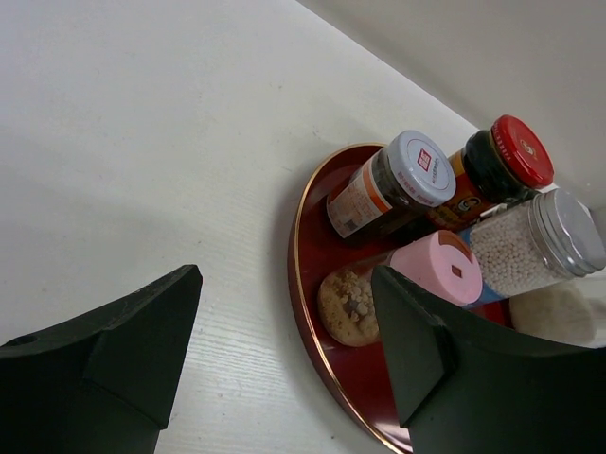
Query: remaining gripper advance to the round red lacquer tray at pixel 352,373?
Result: ~1.2 cm
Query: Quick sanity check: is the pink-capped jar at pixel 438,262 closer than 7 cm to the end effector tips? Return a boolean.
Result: false
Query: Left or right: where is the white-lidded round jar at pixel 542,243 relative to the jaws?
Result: right
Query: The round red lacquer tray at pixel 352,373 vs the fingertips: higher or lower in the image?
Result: lower
